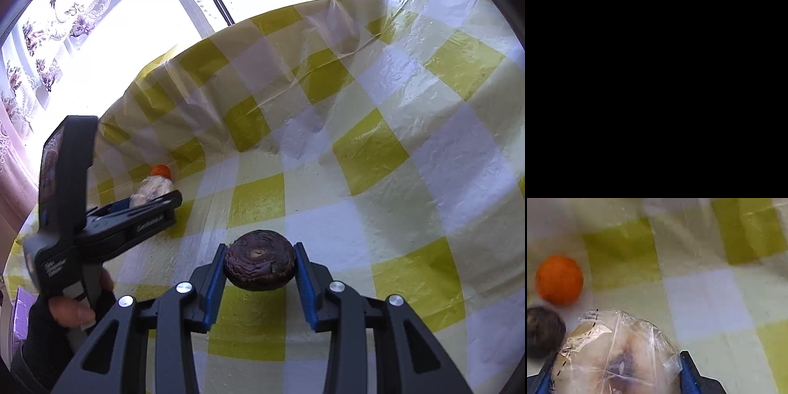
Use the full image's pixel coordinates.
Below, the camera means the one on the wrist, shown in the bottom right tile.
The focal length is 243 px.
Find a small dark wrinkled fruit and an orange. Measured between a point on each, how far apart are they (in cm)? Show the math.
Small dark wrinkled fruit: pixel (536, 331), depth ≈ 15.9 cm
Orange: pixel (559, 280), depth ≈ 18.2 cm
Difference across the image ≈ 3.8 cm
Depth difference = 18.2 - 15.9 = 2.3 cm
Total distance = √(difference across the image² + depth difference²) = √(3.8² + 2.3²) = 4.4 cm
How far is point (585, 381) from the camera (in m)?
0.099
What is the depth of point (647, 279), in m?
0.200
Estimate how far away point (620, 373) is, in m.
0.103
